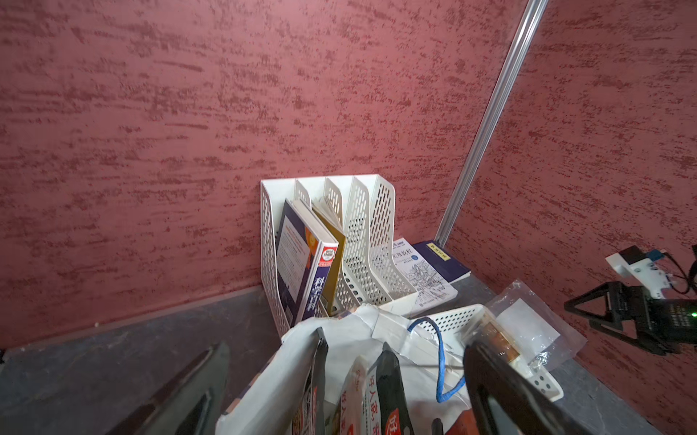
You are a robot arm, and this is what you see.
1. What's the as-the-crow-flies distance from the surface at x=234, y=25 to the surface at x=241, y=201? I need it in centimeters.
29.7 cm
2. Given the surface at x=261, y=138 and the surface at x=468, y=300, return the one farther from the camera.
The surface at x=468, y=300
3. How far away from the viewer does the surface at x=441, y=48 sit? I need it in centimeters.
58.7 cm
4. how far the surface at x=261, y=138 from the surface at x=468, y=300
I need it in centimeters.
70.7 cm
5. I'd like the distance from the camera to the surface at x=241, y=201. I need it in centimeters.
53.5 cm
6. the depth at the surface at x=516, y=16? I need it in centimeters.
65.4 cm
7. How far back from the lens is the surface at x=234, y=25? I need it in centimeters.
38.5 cm
